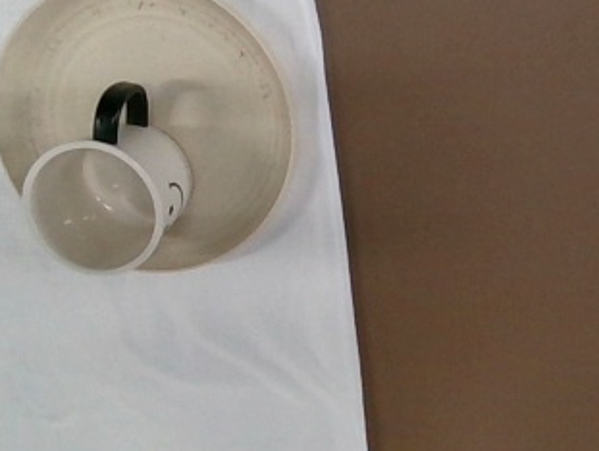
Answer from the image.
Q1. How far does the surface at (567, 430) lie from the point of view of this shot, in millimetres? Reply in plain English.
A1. Along the camera's viewing axis, the surface at (567, 430) is 626 mm out.

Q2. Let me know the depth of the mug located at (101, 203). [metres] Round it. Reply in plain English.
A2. In camera coordinates, the mug located at (101, 203) has a depth of 0.62 m.

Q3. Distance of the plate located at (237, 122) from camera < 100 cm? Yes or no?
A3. yes

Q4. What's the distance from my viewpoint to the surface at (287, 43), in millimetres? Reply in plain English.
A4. The surface at (287, 43) appears at a camera distance of 558 mm.

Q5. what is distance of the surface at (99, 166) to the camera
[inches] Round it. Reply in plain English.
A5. Looking through the camera, the surface at (99, 166) is about 24 in away.

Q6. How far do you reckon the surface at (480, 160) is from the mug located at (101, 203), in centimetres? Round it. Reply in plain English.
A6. The segment joining the surface at (480, 160) and the mug located at (101, 203) has a length of 30 cm.

